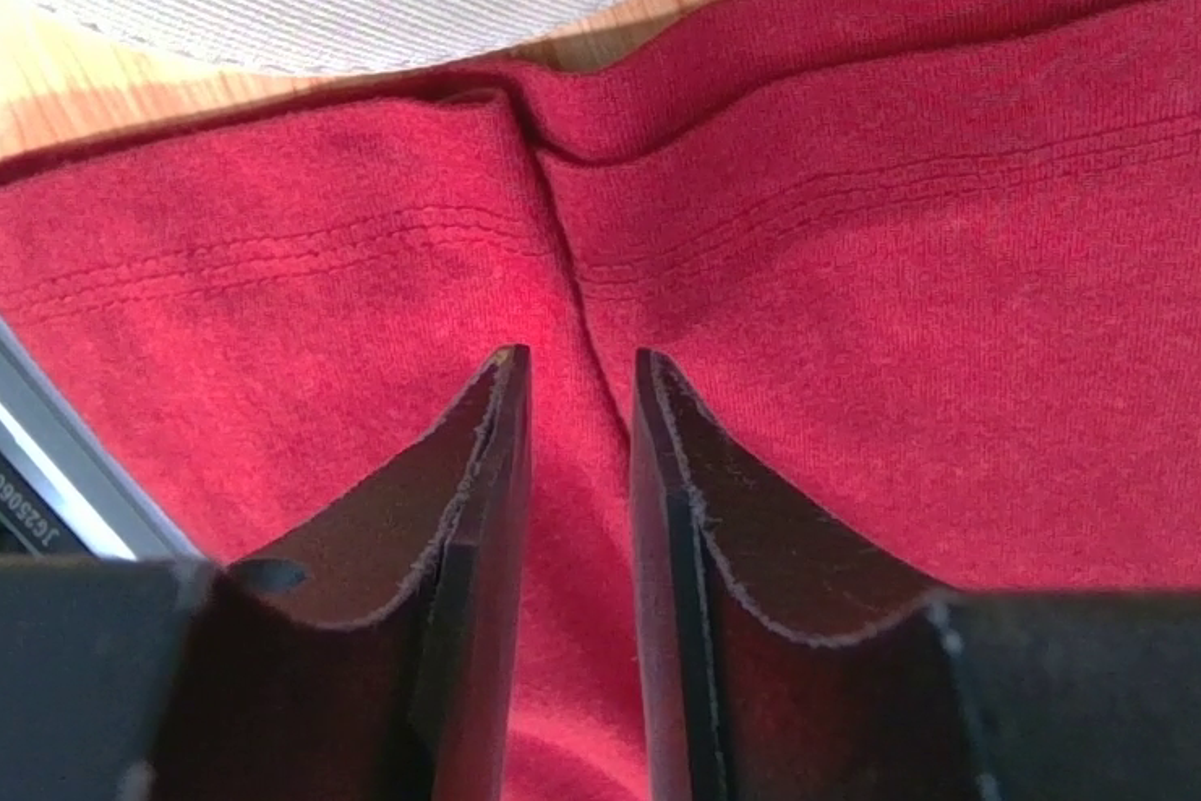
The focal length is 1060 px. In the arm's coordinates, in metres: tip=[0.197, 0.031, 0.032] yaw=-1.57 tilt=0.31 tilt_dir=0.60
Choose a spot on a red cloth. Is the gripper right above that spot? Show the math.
Red cloth: at (1085, 206)
Spot straight below the gripper: (601, 301)
Offset right in the picture ≈ 0.067 m
Offset up in the picture ≈ 0.023 m
Picture right, in the arm's axes = (cos(yaw), sin(yaw)) = (cos(-1.57), sin(-1.57)) = (0.001, -1.000)
Picture up, in the arm's axes = (-sin(yaw), cos(yaw)) = (1.000, 0.001)
Move = offset right × picture right + offset up × picture up = 0.067 × (0.001, -1.000) + 0.023 × (1.000, 0.001) = (0.023, -0.067) m
Goal = tip + move = (0.197, 0.031) + (0.023, -0.067) = (0.220, -0.036) m
Distance to move = √(0.023² + (-0.067)²) = 0.071 m
Lined up (within 0.02 m)? 0.071 ≥ 0.02, so no
